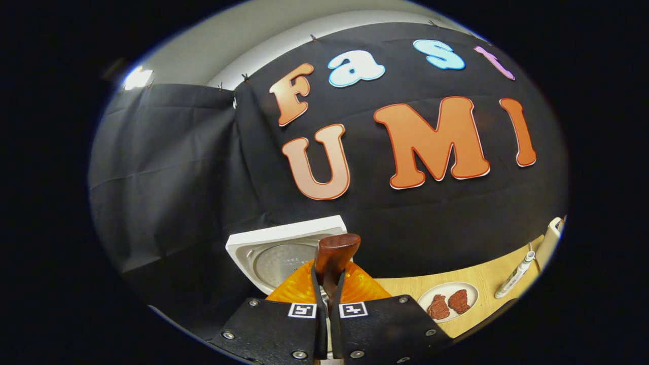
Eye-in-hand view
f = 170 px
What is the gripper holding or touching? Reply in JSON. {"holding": "reddish-brown object, possibly a wooden handle"}
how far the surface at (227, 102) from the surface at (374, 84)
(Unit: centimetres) 91.1
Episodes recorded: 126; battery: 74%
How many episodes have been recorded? 126 episodes have been recorded.
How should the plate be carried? Keep it level, gripping the rim.
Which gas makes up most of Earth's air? Nitrogen
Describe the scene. A fisheye view shows a gripper in front of a black cloth backdrop decorated with large colourful letters. Below the backdrop are a white square-edged object with a round grey area and a light wooden surface. A pale plate with reddish-brown pieces sits on the wood.
